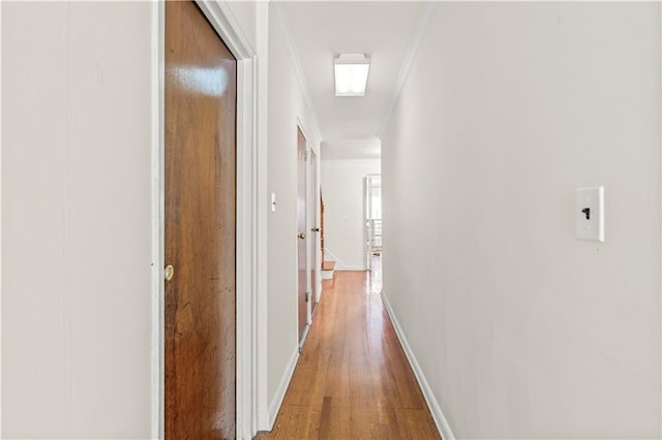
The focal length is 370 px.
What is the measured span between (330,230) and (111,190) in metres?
6.50

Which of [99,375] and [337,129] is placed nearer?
[99,375]

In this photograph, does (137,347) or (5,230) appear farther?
(137,347)

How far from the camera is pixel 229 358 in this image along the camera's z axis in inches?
64.1

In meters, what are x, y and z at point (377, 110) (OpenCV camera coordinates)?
(0.51, -1.22, 4.09)

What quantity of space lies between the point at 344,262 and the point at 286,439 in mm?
5500

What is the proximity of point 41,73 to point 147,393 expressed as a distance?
746mm

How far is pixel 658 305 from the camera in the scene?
62 cm

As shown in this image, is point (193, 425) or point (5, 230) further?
point (193, 425)

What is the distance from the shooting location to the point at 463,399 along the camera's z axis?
5.13 ft

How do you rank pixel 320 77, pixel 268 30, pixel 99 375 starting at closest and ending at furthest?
pixel 99 375 → pixel 268 30 → pixel 320 77

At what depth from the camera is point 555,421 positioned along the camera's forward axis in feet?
3.00

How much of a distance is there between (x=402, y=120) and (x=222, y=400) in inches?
101

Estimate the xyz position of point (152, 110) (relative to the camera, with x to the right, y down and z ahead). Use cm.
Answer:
(-45, -28, 93)

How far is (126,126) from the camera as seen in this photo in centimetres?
83

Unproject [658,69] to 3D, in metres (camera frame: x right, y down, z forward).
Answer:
(0.54, -0.25, 0.61)

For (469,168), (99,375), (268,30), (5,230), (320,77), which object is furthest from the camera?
(320,77)

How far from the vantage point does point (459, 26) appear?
1598 millimetres

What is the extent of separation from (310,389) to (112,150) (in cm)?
200

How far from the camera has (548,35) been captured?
0.90 m

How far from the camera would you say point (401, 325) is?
3223 mm

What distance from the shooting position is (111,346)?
785 mm

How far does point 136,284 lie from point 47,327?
0.25 m
